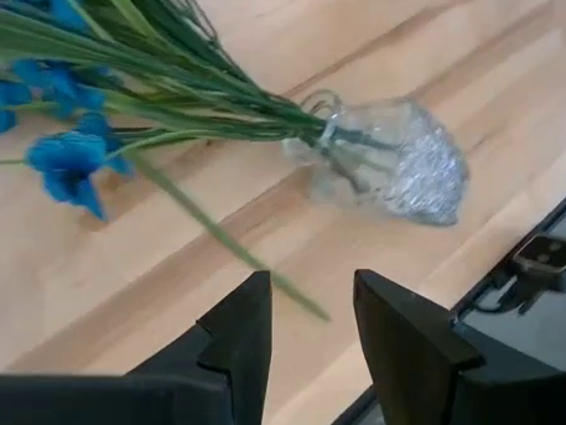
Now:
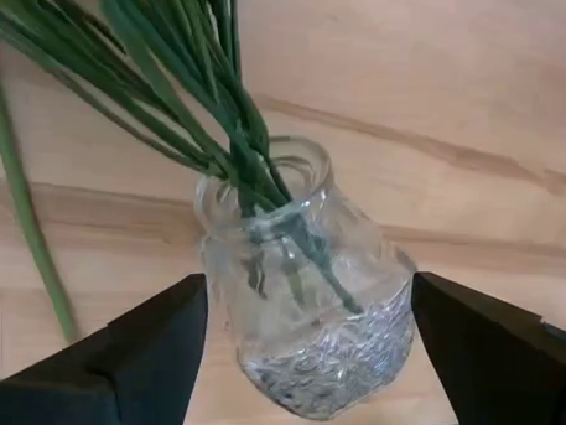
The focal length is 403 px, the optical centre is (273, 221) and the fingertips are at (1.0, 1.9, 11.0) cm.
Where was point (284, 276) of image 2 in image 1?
[360, 163]
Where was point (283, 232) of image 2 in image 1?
[334, 140]
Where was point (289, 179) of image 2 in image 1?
[322, 114]
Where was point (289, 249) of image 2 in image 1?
[344, 146]
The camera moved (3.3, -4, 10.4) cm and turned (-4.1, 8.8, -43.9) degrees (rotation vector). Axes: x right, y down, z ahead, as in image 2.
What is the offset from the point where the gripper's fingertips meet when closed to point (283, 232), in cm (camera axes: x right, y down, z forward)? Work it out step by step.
Match in image 1: (334, 140)
Lens distortion: small
Corrected for the turn = (334, 140) rotated by (4.1, -8.8, 43.9) degrees = (327, 157)
Disparity in y = 157 - 232 = -75 px
Pixels from centre = 157 - 221 = -64 px
Depth = (focal length * move down - pixels from centre * move ahead) / disparity = (403 * (-4) - (-64) * 10.4) / (-75) = (-1612 - (-665.6)) / (-75) = -946.4 / (-75) = 12.6 cm
Right of the camera = (x - centre x) * depth / focal length = (283 - 273) * 12.6 / 403 = 0.3 cm
Down from the camera = (y - centre y) * depth / focal length = (232 - 221) * 12.6 / 403 = 0.3 cm
From the fingertips = (right, down, depth) - fingertips = (0.3, 0.3, 12.6) - (1.0, 1.9, 11.0) = (-0.7, -1.6, 1.6) cm
If I closed now, would that point be between the fingertips? no
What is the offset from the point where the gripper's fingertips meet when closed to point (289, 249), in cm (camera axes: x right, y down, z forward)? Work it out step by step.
Match in image 1: (344, 146)
Lens distortion: small
Corrected for the turn = (344, 146) rotated by (4.1, -8.8, 43.9) degrees = (330, 168)
Disparity in y = 168 - 249 = -81 px
Pixels from centre = 168 - 221 = -53 px
Depth = (focal length * move down - pixels from centre * move ahead) / disparity = (403 * (-4) - (-53) * 10.4) / (-81) = (-1612 - (-551.2)) / (-81) = -1060.8 / (-81) = 13.1 cm
Right of the camera = (x - centre x) * depth / focal length = (289 - 273) * 13.1 / 403 = 0.5 cm
Down from the camera = (y - centre y) * depth / focal length = (249 - 221) * 13.1 / 403 = 0.9 cm
From the fingertips = (right, down, depth) - fingertips = (0.5, 0.9, 13.1) - (1.0, 1.9, 11.0) = (-0.5, -1.0, 2.1) cm
If I closed now, would that point be between the fingertips? no
